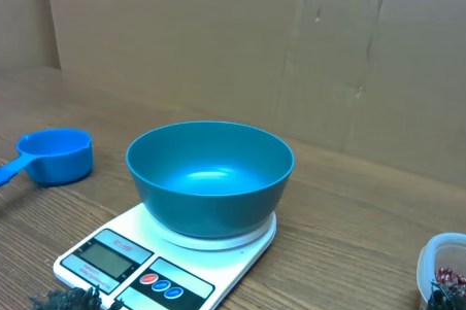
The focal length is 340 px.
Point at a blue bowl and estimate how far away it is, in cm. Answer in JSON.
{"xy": [210, 166], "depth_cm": 42.0}
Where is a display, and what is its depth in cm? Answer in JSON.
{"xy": [98, 255], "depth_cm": 31.6}
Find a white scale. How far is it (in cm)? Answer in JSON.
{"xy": [171, 273], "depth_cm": 30.5}
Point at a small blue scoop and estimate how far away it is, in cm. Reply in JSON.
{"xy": [66, 156], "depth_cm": 42.3}
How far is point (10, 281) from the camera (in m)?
0.302
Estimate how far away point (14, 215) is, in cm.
38.1
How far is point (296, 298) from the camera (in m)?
0.321
